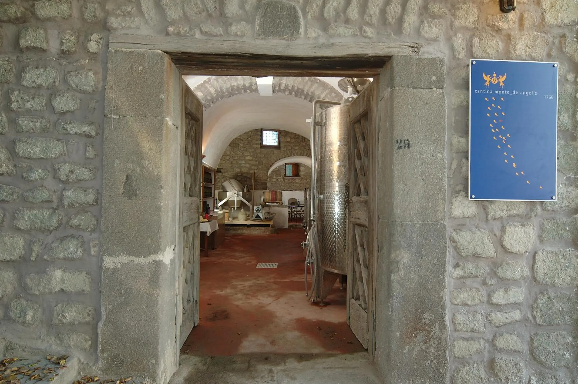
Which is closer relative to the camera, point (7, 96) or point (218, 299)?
point (7, 96)

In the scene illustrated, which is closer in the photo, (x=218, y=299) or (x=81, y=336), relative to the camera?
(x=81, y=336)

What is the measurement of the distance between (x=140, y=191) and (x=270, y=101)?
6241 mm

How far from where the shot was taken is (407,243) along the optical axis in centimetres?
203

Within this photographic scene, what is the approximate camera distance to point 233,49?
2.04m

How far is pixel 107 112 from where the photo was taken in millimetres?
2002

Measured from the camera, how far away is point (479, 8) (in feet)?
6.77

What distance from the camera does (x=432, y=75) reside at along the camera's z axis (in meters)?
2.05

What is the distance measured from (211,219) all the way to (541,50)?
6.15 m

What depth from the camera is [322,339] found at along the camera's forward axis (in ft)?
9.39

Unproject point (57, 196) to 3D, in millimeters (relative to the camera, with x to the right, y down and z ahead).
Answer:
(-1408, 29, 2014)

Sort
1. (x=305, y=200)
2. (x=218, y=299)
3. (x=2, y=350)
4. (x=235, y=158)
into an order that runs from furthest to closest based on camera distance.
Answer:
(x=235, y=158)
(x=305, y=200)
(x=218, y=299)
(x=2, y=350)

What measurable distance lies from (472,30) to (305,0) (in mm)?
1057

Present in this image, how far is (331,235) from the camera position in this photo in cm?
360

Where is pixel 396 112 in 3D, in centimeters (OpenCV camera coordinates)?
(66, -49, 204)

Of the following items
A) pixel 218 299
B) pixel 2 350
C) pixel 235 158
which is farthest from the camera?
pixel 235 158

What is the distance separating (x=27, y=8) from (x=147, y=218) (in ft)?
4.81

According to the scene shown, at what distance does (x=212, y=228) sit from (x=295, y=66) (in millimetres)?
5098

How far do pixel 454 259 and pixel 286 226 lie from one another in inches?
397

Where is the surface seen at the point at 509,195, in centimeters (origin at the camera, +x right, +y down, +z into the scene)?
(137, 2, 205)

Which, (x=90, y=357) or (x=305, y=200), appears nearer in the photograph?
(x=90, y=357)

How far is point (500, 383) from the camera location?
201cm

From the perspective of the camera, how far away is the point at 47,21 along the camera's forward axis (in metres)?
2.02
